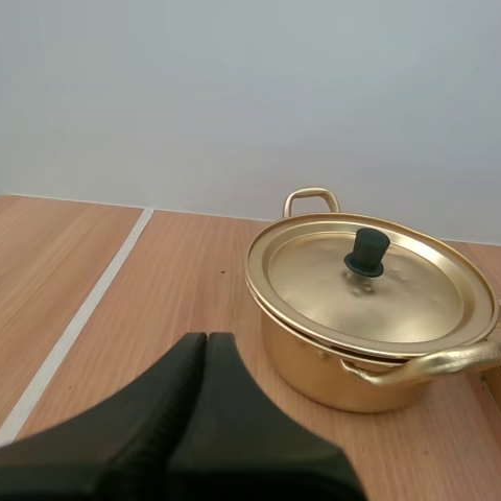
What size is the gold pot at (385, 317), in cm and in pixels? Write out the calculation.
True size ≈ 15.5 cm
Edges: (246, 261), (484, 369)
Apparent size = sqrt((484 - 246)^2 + (369 - 261)^2) = 261 px
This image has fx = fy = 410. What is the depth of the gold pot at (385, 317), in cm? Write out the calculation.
Distance = focal length * true size / apparent size = 410 * 15.5 / 261 = 24.3 cm
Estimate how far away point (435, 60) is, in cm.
38.7
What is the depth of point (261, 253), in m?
0.295
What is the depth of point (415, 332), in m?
0.234
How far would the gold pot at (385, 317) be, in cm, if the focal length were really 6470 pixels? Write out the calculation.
Distance = focal length * true size / apparent size = 6470 * 15.5 / 261 = 384.2 cm
